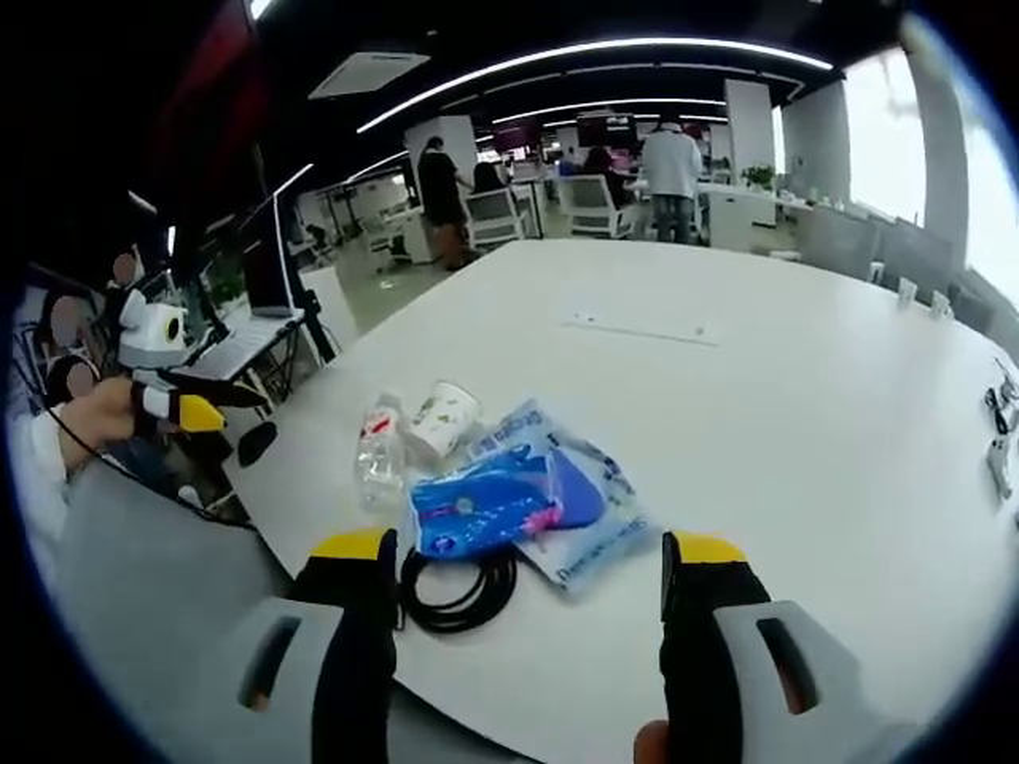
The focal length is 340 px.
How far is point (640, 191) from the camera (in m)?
2.55
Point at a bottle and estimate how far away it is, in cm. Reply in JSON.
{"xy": [379, 462], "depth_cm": 34.4}
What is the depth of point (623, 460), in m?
0.34
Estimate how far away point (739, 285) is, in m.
0.65
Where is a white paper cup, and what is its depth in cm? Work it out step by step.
Location: (451, 409)
Endpoints: (421, 455), (463, 390)
Apparent span = √((463 - 421)² + (455 - 390)²) = 77 px
Physical span ≈ 9.0 cm
Distance from the camera = focal length × physical span / apparent span = 340 × 9.0 / 77 = 39.7 cm
